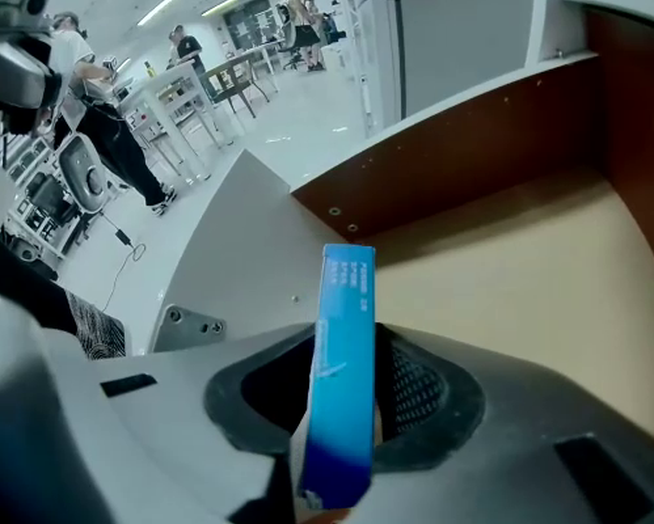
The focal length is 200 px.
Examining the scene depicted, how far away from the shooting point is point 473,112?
0.08 meters

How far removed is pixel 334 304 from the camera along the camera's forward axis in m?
0.08

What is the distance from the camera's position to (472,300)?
0.432 ft

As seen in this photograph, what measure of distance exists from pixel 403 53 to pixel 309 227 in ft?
1.49

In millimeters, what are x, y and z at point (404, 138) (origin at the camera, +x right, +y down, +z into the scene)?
(52, -83, 110)

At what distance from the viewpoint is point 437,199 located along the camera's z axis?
156 mm

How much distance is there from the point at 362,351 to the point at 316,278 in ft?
0.39

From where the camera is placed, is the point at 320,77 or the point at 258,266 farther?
the point at 320,77

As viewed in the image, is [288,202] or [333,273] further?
[288,202]

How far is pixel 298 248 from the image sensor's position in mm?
177

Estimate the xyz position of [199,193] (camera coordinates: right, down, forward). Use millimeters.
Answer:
(-938, -468, 1261)

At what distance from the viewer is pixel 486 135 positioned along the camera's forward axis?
93mm

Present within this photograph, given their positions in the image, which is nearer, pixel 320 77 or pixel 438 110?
pixel 438 110

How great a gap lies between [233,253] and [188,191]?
5.418 ft

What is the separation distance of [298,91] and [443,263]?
2782 mm

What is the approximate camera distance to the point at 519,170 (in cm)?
10.9

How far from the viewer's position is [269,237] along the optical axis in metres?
0.15
